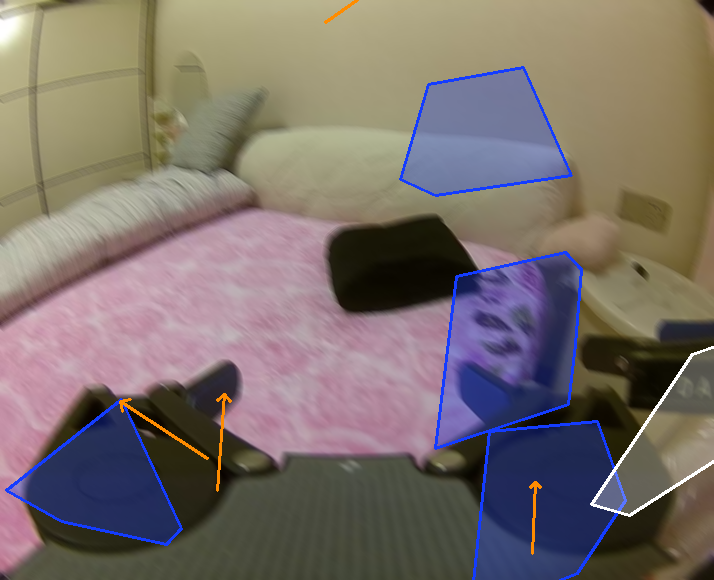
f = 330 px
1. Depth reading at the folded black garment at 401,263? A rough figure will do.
37 cm
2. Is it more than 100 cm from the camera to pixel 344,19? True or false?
false
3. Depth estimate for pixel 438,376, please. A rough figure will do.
29 cm
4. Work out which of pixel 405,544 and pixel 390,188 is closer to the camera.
pixel 405,544
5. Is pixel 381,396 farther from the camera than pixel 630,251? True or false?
false
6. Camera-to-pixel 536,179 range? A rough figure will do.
44 cm
